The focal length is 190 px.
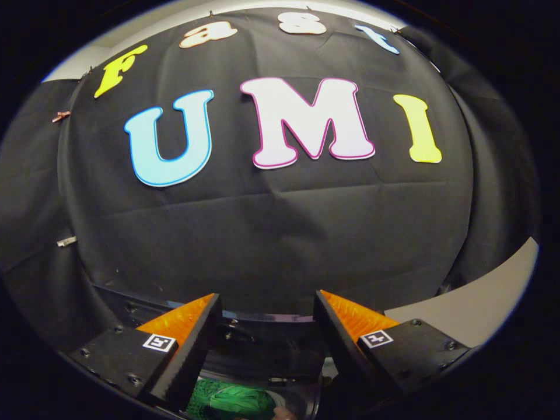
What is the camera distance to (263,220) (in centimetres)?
50.9

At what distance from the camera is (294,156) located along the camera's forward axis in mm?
480

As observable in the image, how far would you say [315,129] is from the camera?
0.467 meters

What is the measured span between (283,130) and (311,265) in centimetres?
44.1

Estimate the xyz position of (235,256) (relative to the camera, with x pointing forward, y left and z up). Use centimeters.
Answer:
(52.5, 12.8, -15.3)

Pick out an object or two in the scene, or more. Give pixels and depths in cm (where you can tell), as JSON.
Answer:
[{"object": "black booth wall", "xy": [263, 233], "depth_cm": 51.6}, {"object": "pale strip", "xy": [473, 303]}]

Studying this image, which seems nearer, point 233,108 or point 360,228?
point 233,108

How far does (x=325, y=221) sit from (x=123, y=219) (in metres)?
0.647

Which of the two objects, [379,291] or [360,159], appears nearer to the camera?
[360,159]

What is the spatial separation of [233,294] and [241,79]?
30.39 inches

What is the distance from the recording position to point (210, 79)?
418 mm

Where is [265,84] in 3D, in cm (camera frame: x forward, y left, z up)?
(43.3, 3.3, 41.2)

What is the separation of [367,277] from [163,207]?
69.2 cm

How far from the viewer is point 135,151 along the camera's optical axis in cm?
44.1

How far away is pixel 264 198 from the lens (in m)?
0.497

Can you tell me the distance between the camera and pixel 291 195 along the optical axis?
0.499 metres

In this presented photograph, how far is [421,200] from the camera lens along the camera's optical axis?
0.499m
